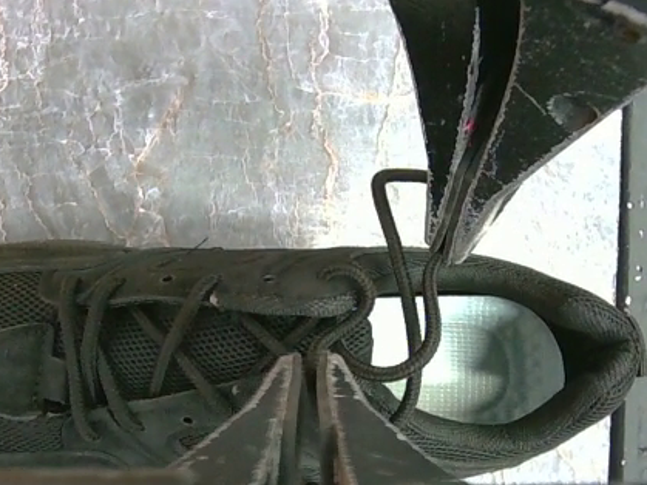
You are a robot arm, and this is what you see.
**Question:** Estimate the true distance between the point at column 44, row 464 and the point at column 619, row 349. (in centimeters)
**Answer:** 18.3

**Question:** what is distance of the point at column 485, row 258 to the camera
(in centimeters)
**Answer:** 20.9

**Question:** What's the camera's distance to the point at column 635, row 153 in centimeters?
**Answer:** 34.6

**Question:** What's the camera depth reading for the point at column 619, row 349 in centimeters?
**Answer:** 18.6

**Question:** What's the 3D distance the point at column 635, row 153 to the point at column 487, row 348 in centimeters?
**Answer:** 17.9

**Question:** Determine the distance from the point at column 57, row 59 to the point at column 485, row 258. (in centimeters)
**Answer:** 20.1

